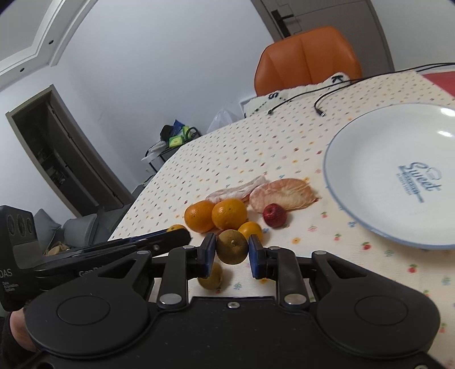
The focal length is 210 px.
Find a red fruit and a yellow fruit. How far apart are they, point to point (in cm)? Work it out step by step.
Red fruit: pixel (273, 214), depth ≈ 20.4 cm
Yellow fruit: pixel (229, 214), depth ≈ 22.1 cm
Difference across the image ≈ 4.3 cm
Depth difference = 22.1 − 20.4 = 1.7 cm
Total distance = √(difference across the image² + depth difference²) = √(4.3² + 1.7²) = 4.6 cm
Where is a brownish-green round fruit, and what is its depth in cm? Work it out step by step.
Location: (231, 242)
Opposite edges: (232, 229), (232, 264)
Size in pixels = 264 − 229 = 35 px
Real size ≈ 2.1 cm
Distance = focal length × real size ÷ size in pixels = 210 × 2.1 ÷ 35 = 12.6 cm
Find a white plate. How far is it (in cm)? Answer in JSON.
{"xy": [389, 165], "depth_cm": 18.1}
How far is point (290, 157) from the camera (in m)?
0.298
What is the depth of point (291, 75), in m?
0.788
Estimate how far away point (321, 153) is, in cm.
26.6
